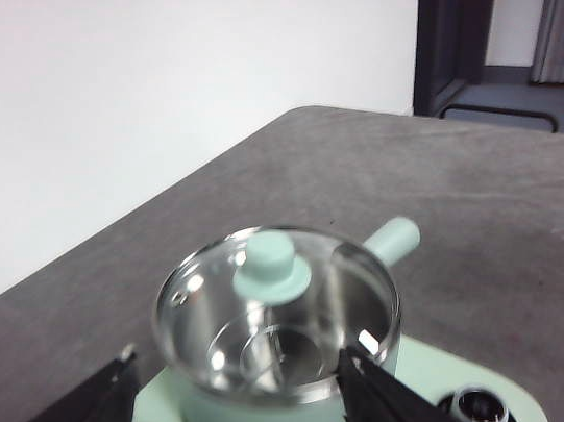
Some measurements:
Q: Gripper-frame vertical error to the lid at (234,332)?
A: Down 0.116 metres.
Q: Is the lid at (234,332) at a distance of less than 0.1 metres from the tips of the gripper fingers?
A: No.
